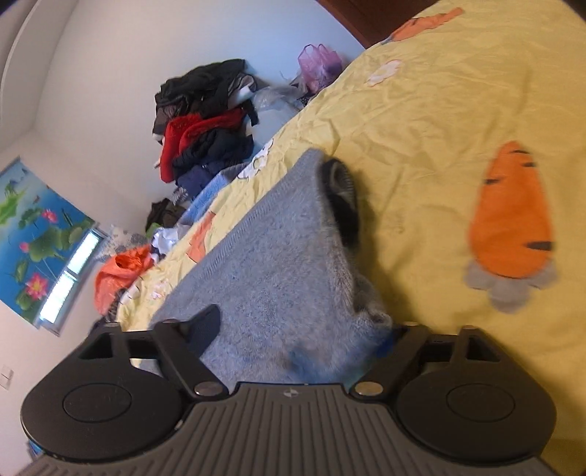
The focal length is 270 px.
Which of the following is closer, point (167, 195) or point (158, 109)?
point (158, 109)

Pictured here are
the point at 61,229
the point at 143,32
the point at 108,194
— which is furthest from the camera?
the point at 108,194

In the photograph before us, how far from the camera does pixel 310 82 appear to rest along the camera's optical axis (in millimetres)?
1569

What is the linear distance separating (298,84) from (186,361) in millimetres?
1874

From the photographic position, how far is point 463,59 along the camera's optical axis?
0.559ft

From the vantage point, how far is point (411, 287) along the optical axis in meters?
0.12

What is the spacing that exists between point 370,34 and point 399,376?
7.108 ft

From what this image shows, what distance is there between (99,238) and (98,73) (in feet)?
5.13

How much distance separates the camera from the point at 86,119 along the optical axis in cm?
189.5

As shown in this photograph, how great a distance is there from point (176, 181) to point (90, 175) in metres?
1.59

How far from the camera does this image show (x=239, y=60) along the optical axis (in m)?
1.68

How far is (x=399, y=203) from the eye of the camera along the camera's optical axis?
0.16 m

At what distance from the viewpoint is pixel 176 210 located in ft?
8.01

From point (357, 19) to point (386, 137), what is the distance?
1965mm

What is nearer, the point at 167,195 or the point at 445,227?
the point at 445,227

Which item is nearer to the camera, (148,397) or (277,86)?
(148,397)

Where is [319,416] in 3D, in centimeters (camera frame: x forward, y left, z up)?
(4.8, -0.6, -3.6)

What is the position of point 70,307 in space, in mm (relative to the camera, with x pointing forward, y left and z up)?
(1648, 1786, -514)

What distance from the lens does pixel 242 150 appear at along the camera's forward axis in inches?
59.96

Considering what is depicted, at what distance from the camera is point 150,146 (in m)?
2.17

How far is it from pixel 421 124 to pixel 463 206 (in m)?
0.10

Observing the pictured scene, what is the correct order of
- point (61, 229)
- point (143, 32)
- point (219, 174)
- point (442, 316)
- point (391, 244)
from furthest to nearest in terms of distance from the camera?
point (61, 229), point (143, 32), point (219, 174), point (391, 244), point (442, 316)

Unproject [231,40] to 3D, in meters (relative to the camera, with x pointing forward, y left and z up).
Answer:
(1.579, 0.434, 1.523)
